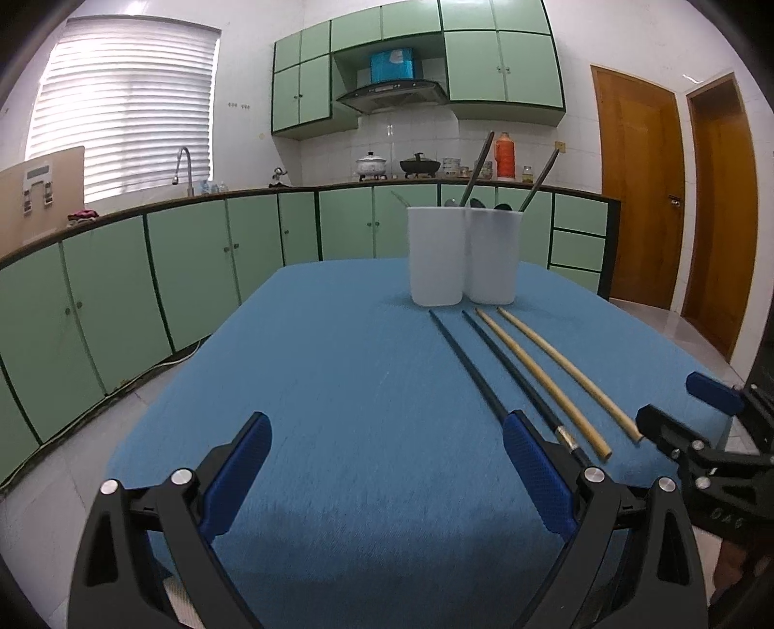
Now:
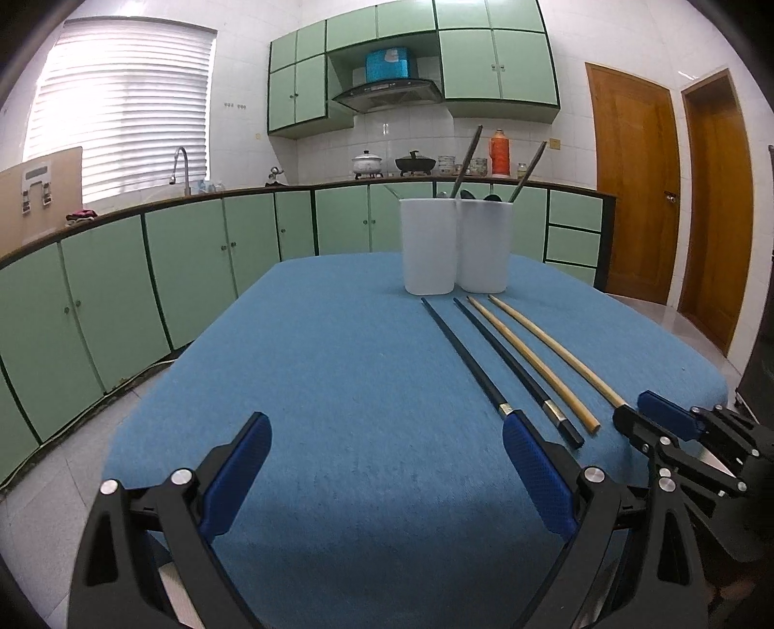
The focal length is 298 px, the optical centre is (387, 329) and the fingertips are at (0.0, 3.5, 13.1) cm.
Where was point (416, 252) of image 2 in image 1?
[423, 262]
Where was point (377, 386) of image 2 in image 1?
[383, 406]
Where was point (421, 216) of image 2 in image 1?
[429, 224]
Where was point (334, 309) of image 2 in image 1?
[338, 321]
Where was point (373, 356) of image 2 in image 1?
[378, 371]
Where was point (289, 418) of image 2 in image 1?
[291, 438]
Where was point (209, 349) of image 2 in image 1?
[212, 354]
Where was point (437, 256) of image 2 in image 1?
[445, 267]
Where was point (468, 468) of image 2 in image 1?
[478, 500]
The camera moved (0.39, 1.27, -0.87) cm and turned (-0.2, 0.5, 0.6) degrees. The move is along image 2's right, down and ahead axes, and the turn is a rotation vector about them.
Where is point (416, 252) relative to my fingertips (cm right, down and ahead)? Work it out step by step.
Match in image 1: (423, 262)
Lens distortion: small
Corrected for the turn = (423, 262) rotated by (0.2, -0.5, -0.6) degrees = (420, 261)
Shift in y = 261 - 252 = 9 px, too small to triangulate
Estimated depth ≈ 35.5 cm
Right of the camera ≈ 3.5 cm
Down from the camera ≈ -9.5 cm
From the fingertips = (right, down, depth) - fingertips = (3.5, -9.5, 35.5) - (0.0, 3.5, 13.1) = (3.5, -13.0, 22.4) cm
Between the fingers? no
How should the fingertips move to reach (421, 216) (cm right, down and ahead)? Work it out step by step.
Match in image 1: (429, 224)
Lens distortion: small
Corrected for the turn = (429, 224) rotated by (0.2, -0.5, -0.6) degrees = (425, 223)
Shift in y = 223 - 216 = 7 px, too small to triangulate
Estimated depth ≈ 33.1 cm
Right of the camera ≈ 4.0 cm
Down from the camera ≈ -13.4 cm
From the fingertips = (right, down, depth) - fingertips = (4.0, -13.4, 33.1) - (0.0, 3.5, 13.1) = (4.0, -16.9, 20.0) cm
Between the fingers? no
